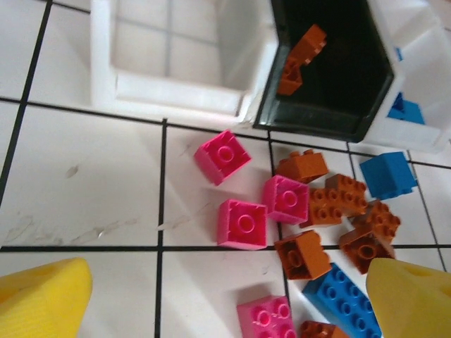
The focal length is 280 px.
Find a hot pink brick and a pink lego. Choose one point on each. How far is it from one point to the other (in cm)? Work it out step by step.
Hot pink brick: pixel (285, 195), depth ≈ 22.8 cm
Pink lego: pixel (220, 156), depth ≈ 21.8 cm
Offset in the image plane ≈ 6.2 cm
Depth offset = 22.8 − 21.8 = 1.0 cm
Straight-line distance = √(offset in the image plane² + depth offset²) = √(6.2² + 1.0²) = 6.3 cm
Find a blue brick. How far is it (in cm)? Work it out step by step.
Location: (387, 174)
Edge pixels: (380, 155), (396, 196)
Apparent size = √((396 − 380)² + (196 − 155)²) = 44 px
Real size ≈ 4.3 cm
Depth = focal length × real size / apparent size = 280 × 4.3 / 44 = 27.4 cm
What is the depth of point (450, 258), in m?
0.30
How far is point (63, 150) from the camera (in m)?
0.19
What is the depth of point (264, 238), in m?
0.20
